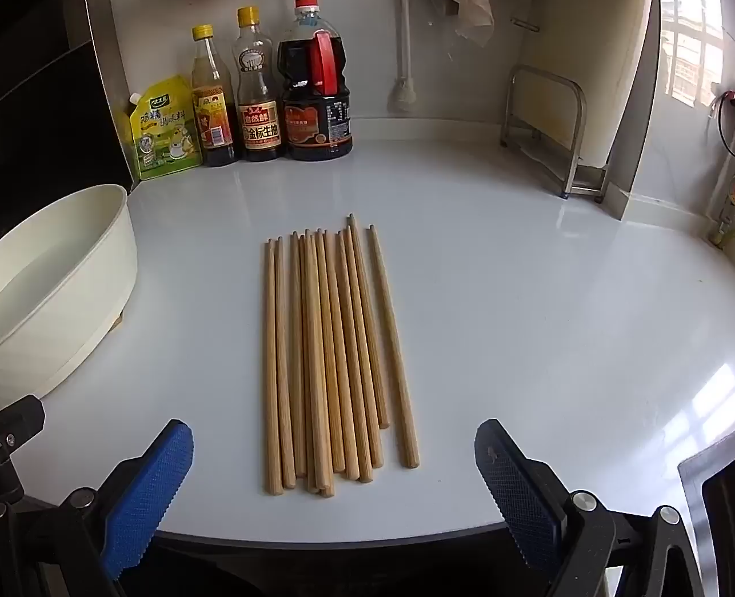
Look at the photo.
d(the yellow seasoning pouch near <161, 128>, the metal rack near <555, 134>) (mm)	633
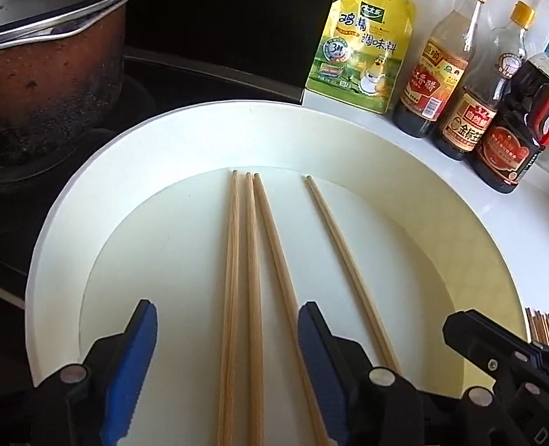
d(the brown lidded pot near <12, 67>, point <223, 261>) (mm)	170
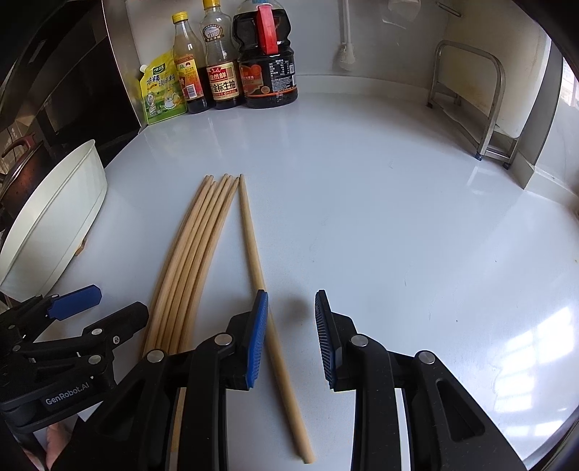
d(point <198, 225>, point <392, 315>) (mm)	163
